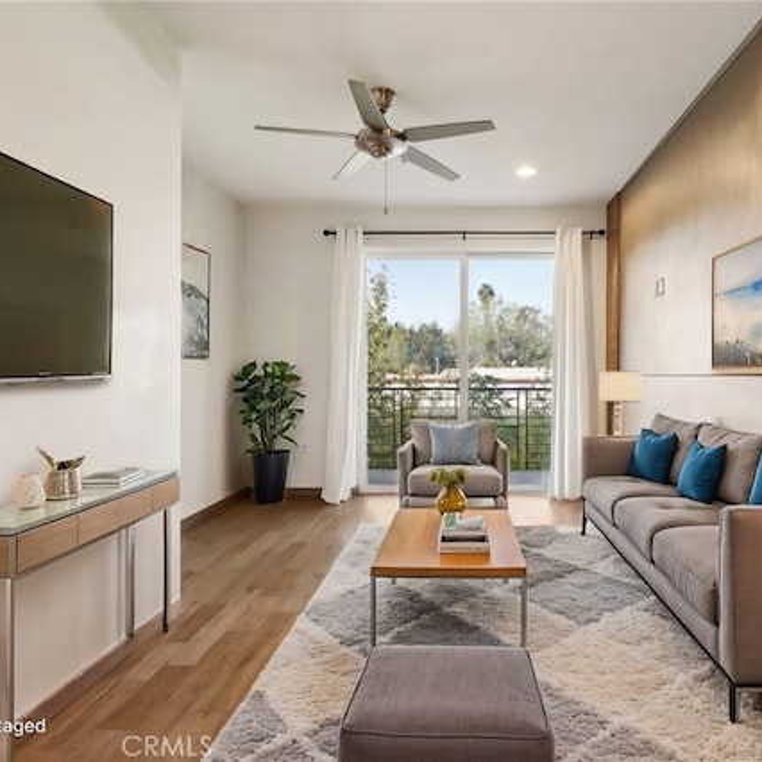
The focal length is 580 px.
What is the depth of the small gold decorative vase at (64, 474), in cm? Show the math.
Endpoints: (48, 452), (48, 500)
Physical size ≈ 17.4 cm
Apparent size = 500 - 452 = 48 px
Depth = focal length * physical size / apparent size = 580 * 17.4 / 48 = 210.2 cm
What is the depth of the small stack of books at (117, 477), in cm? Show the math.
Endpoints: (81, 483), (145, 472)
Physical size ≈ 26.6 cm
Apparent size = sqrt((145 - 81)^2 + (483 - 472)^2) = 65 px
Depth = focal length * physical size / apparent size = 580 * 26.6 / 65 = 237.4 cm
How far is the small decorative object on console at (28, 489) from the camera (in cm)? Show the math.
Endpoints: (30, 473), (30, 509)
Physical size ≈ 11.9 cm
Apparent size = 509 - 473 = 36 px
Depth = focal length * physical size / apparent size = 580 * 11.9 / 36 = 191.7 cm
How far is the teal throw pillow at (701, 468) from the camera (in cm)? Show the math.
Endpoints: (720, 444), (706, 504)
Physical size ≈ 34.3 cm
Apparent size = sqrt((720 - 706)^2 + (504 - 444)^2) = 62 px
Depth = focal length * physical size / apparent size = 580 * 34.3 / 62 = 320.9 cm
